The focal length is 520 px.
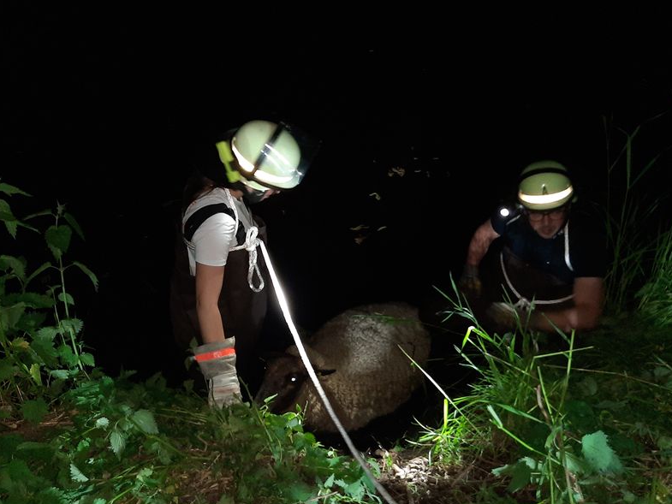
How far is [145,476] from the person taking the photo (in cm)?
216

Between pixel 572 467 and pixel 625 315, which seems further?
pixel 625 315

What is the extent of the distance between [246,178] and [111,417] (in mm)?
1375

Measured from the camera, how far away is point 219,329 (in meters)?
2.98

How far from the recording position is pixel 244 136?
289 centimetres

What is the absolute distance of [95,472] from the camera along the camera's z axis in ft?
7.15

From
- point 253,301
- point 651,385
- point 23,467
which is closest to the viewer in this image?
point 23,467

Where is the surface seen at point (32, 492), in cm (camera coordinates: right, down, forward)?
(-110, 87, 188)

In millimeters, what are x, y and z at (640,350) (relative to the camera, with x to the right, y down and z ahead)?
(1866, 601, 3190)

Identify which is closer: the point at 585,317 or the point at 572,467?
the point at 572,467

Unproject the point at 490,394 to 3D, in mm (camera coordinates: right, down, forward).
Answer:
(812, 744, 2732)

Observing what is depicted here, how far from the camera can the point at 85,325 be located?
5052 mm

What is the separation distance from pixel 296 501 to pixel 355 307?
2858 mm

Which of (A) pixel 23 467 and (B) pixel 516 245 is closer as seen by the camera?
(A) pixel 23 467

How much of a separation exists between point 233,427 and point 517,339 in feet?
8.20

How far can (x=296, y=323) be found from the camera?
5.34m

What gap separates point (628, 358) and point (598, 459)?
151cm

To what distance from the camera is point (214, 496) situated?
7.26 feet

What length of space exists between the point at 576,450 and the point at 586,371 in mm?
966

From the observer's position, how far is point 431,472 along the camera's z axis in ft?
8.69

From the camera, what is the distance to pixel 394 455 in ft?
9.71

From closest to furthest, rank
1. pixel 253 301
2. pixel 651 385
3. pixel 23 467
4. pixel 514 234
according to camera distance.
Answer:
pixel 23 467 → pixel 651 385 → pixel 253 301 → pixel 514 234

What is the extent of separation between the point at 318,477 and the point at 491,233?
9.35 ft
